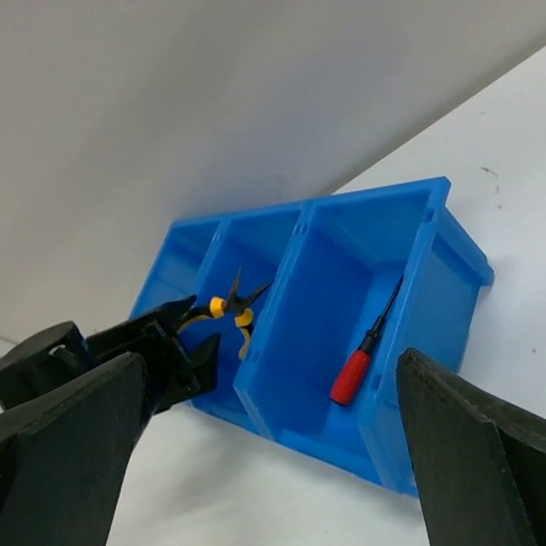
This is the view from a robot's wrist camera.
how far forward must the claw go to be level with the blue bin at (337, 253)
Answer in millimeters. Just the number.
272

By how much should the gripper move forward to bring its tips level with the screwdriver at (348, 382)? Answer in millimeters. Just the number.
157

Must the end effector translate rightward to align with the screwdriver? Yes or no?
Yes.

